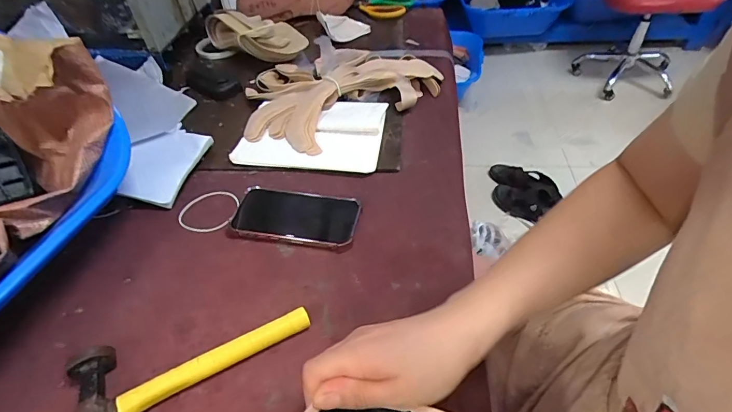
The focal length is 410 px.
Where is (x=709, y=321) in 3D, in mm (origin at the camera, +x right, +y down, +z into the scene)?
(152, 51, 181)

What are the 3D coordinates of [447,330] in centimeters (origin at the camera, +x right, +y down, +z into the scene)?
(5.4, 8.2, 27.3)

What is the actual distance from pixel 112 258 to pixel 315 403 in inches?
13.36

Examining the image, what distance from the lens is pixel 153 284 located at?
44.5 centimetres

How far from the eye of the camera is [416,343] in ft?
0.87

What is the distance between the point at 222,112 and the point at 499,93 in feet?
4.82

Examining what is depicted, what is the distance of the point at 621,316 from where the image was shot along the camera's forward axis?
433 millimetres

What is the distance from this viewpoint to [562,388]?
37.7 cm

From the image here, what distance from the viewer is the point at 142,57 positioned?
71.3cm

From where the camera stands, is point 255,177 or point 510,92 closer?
point 255,177

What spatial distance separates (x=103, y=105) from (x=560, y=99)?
1881 mm

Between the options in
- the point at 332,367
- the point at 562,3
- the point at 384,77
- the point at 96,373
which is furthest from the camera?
the point at 562,3

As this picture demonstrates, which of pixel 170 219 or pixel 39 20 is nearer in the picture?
pixel 170 219

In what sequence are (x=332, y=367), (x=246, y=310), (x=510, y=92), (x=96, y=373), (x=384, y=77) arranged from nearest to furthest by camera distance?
1. (x=332, y=367)
2. (x=96, y=373)
3. (x=246, y=310)
4. (x=384, y=77)
5. (x=510, y=92)

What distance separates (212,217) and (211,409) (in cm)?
23.1

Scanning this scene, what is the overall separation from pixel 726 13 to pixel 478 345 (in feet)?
8.51

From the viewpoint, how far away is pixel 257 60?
764 millimetres

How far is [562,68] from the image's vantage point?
1985mm

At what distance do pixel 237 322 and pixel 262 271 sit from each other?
61 millimetres

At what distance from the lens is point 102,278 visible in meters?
0.46

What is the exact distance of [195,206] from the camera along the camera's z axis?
1.731ft

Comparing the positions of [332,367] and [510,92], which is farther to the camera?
[510,92]

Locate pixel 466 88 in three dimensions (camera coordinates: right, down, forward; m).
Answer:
(0.435, -0.506, 1.782)
